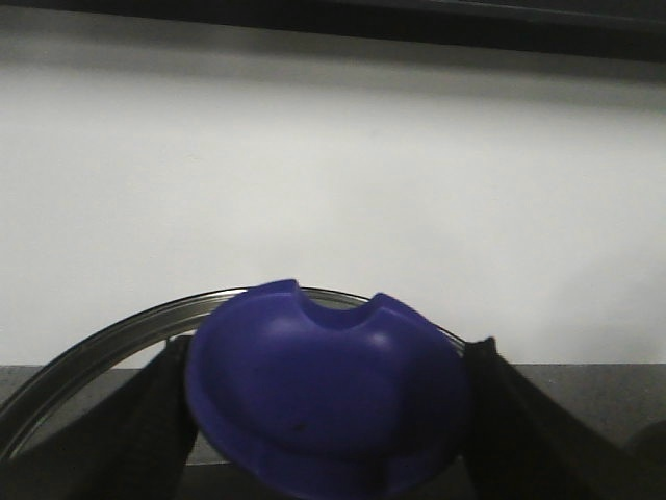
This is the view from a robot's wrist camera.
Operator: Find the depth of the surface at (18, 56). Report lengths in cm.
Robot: 32.0 cm.
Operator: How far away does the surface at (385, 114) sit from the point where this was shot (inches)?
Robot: 14.5 in.
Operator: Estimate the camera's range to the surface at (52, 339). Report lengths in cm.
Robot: 43.9 cm.
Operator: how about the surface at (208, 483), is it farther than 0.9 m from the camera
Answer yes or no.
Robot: No.
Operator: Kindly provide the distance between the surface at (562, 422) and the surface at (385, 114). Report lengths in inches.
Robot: 12.2 in.
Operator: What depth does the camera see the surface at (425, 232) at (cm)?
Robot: 42.4 cm.
